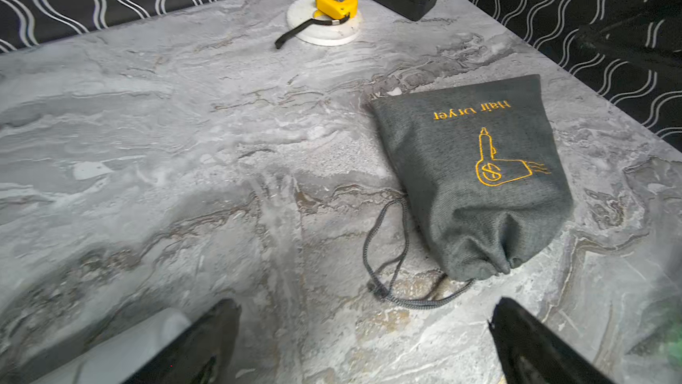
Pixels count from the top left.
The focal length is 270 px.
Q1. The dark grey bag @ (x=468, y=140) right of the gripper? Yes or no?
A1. Yes

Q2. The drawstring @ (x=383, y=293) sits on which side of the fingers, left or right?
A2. Right

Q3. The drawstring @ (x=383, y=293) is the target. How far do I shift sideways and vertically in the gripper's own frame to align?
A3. Right 14mm, then down 120mm

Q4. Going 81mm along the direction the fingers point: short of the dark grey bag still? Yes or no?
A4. Yes

